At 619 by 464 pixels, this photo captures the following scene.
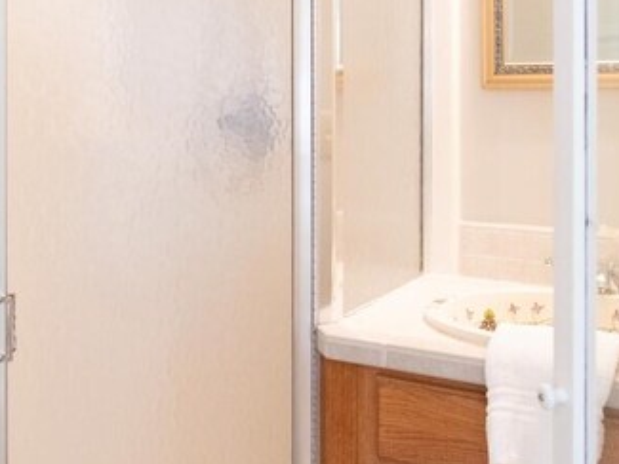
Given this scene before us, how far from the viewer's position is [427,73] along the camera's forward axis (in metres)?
2.13

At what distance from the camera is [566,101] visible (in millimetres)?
1023

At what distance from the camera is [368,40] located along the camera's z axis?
1846mm

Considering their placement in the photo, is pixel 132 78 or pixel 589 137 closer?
pixel 589 137

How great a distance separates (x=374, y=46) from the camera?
6.15 ft

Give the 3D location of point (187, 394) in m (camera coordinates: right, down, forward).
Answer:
(-0.23, 0.30, 1.69)

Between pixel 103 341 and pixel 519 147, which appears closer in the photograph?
pixel 103 341

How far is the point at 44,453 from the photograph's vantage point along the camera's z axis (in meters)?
1.62

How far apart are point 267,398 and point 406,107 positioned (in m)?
0.75

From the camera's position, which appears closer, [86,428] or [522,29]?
[86,428]

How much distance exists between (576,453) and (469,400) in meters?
0.53

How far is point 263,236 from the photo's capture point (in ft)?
5.49

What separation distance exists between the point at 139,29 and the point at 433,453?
91 centimetres

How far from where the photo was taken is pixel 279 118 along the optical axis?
166cm

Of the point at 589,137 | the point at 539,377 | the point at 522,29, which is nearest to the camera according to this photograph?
the point at 589,137

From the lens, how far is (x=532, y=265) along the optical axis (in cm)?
208

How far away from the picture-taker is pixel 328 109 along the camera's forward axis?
167 centimetres

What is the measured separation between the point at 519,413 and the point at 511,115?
850 millimetres

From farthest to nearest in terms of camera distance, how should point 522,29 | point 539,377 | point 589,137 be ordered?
point 522,29 > point 539,377 > point 589,137

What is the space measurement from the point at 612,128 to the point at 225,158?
31.4 inches

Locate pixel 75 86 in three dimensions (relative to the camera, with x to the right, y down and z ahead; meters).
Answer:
(-0.42, -0.26, 1.56)

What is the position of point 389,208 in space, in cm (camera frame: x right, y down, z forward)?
(17, -5, 197)

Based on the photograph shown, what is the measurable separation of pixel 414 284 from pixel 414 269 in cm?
4
